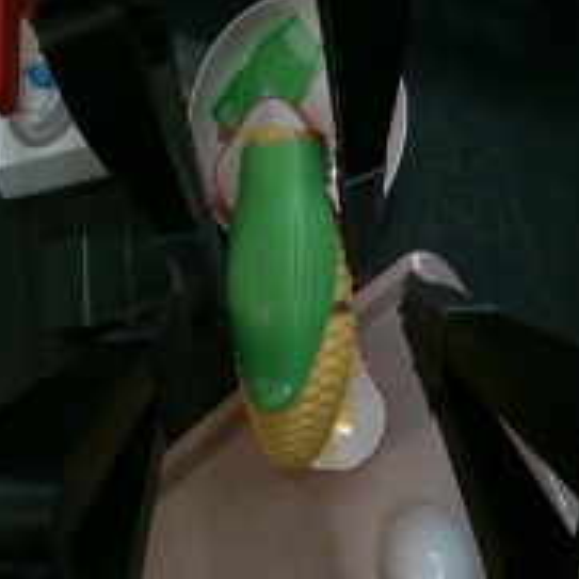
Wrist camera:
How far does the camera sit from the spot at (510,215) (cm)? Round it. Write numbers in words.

twenty-six centimetres

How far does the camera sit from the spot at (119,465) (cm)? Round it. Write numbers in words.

eleven centimetres

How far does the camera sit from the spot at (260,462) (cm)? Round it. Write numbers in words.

twenty-five centimetres

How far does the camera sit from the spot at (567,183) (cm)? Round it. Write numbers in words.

twenty-six centimetres

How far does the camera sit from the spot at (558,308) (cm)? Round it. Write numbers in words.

twenty-five centimetres

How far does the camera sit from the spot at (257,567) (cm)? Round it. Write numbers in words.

twenty-five centimetres

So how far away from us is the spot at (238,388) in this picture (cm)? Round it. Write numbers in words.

twenty-six centimetres

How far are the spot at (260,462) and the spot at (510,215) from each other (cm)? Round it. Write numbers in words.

sixteen centimetres

